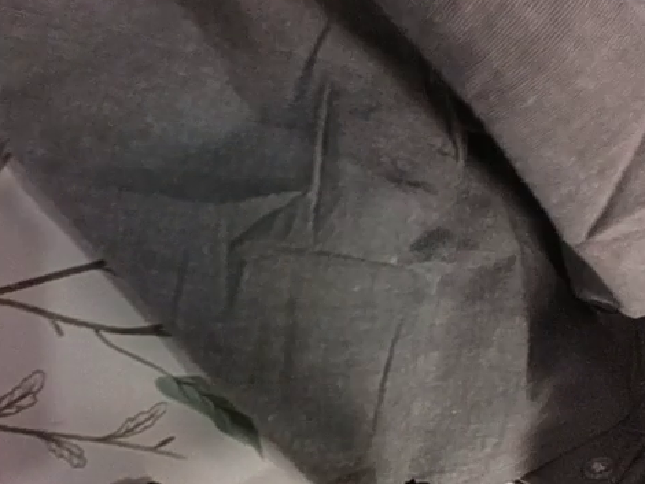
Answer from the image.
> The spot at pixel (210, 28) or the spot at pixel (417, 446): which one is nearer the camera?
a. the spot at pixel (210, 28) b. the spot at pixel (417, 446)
a
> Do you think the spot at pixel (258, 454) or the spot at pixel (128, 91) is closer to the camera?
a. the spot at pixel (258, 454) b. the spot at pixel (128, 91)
b
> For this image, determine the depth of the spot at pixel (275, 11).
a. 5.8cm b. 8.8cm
b
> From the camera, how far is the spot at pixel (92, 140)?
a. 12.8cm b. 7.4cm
b
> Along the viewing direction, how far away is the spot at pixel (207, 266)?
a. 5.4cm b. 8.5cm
b
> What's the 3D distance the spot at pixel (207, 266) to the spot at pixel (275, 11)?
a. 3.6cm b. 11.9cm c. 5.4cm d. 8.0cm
c
